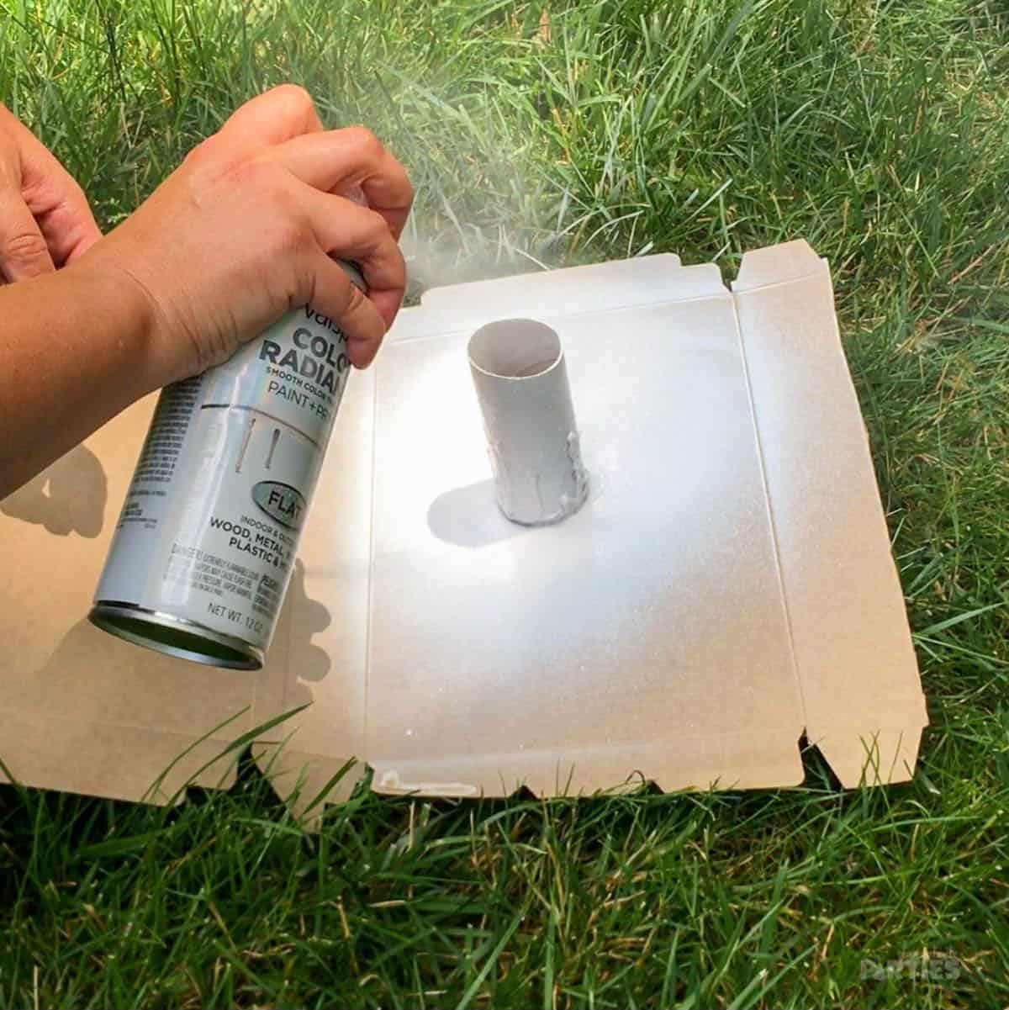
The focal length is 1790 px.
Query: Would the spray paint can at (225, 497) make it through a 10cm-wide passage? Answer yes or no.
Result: yes
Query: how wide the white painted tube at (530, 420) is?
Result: 3.7cm
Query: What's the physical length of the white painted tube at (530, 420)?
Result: 8.5cm
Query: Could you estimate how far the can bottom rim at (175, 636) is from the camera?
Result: 68.3cm
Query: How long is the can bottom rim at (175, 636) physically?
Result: 6.7cm
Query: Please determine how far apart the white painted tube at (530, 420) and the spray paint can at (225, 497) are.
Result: 13.7cm
